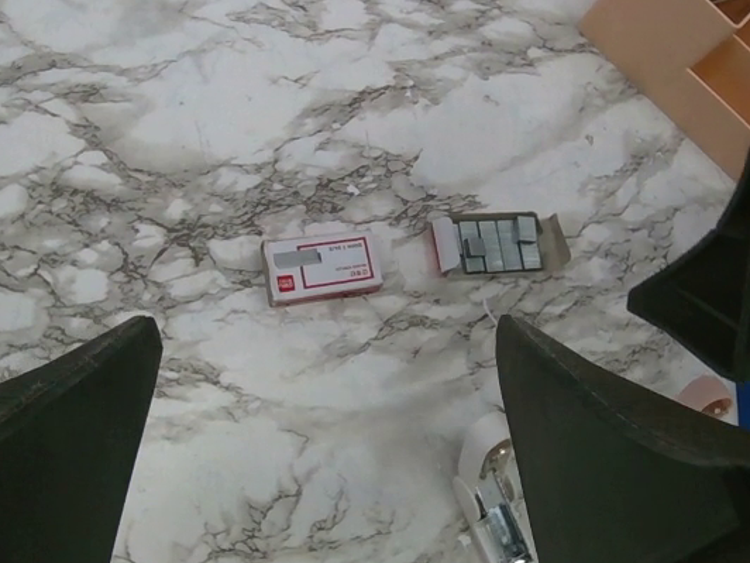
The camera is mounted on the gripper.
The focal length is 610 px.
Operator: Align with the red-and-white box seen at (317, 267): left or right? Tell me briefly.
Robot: Left, no doubt.
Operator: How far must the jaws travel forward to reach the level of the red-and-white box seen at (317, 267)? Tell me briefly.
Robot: That'd be 147 millimeters.
